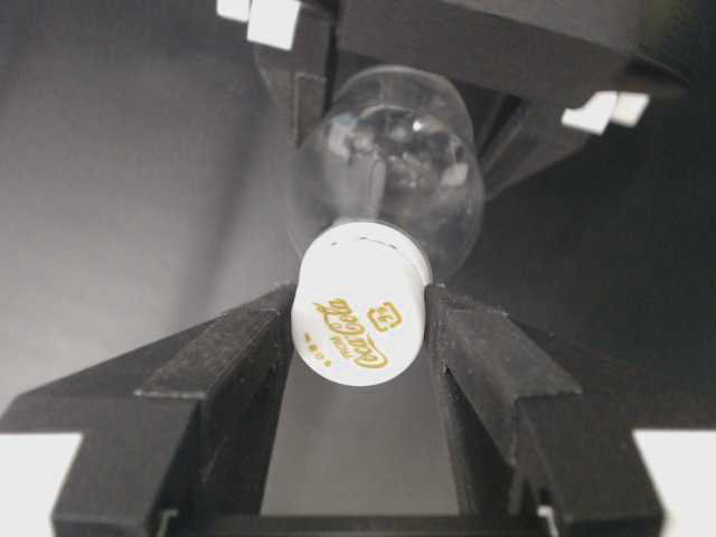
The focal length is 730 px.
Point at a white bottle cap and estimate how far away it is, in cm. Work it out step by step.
Location: (360, 314)
Endpoints: (349, 385), (371, 220)
Size in the image = sqrt((371 - 349)^2 + (385 - 220)^2) = 166 px
Physical size: about 3.9 cm
Depth = focal length * physical size / size in the image = 730 * 3.9 / 166 = 17.2 cm
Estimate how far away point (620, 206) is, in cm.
34.5
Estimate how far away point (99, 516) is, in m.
0.08
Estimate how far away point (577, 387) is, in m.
0.09
